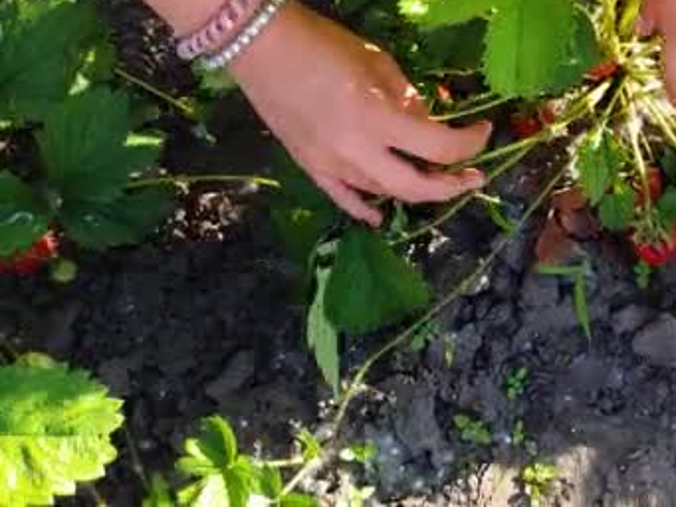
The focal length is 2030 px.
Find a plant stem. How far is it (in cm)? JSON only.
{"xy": [417, 323], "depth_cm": 106.5}
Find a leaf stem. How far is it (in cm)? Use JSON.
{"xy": [199, 179], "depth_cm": 109.3}
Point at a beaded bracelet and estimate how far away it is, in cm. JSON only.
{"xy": [250, 26], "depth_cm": 90.9}
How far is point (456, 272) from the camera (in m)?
1.083
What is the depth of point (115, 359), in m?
1.069
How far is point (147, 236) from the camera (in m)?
1.093
